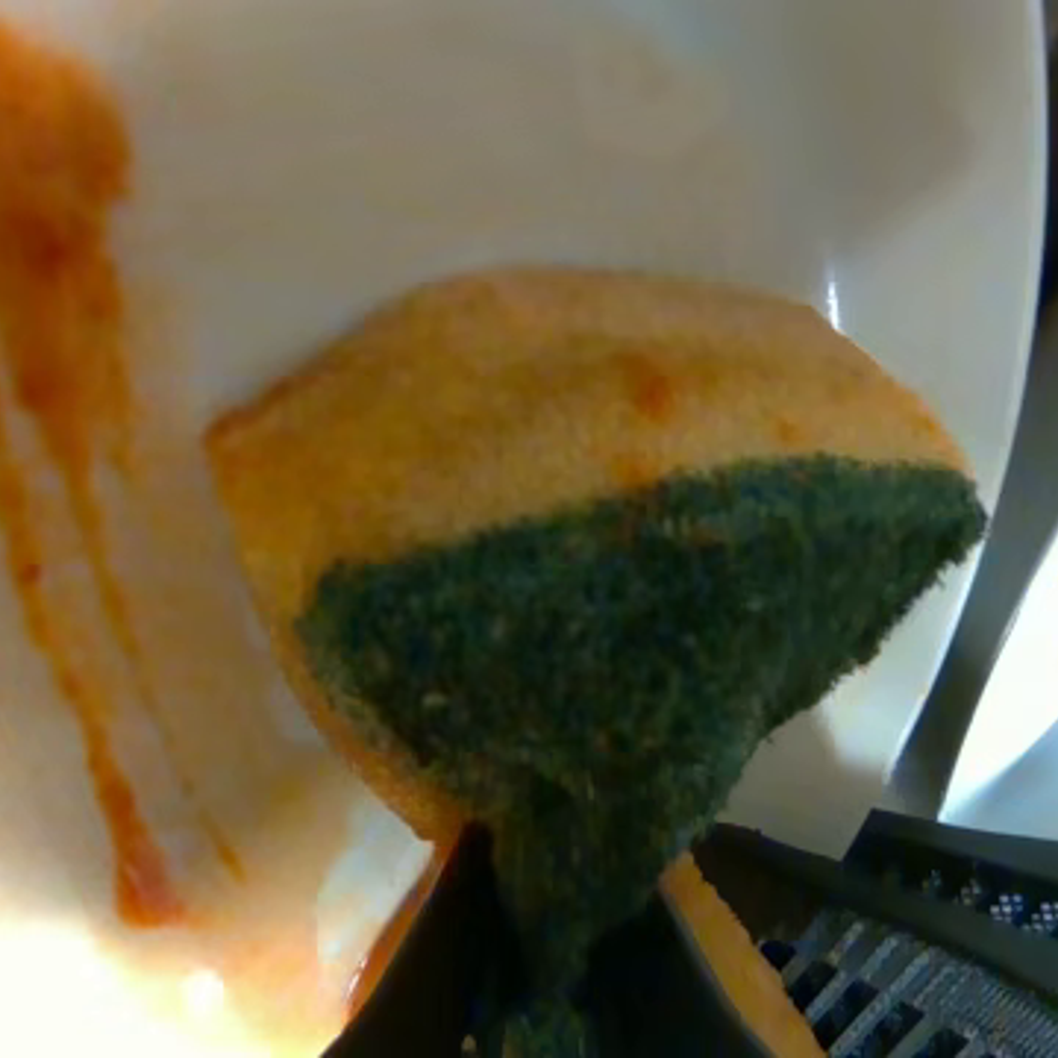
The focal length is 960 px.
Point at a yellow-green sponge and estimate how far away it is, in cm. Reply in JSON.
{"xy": [612, 559], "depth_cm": 6.6}
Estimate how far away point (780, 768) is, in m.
0.12
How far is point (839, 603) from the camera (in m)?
0.07
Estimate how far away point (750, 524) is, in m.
0.07
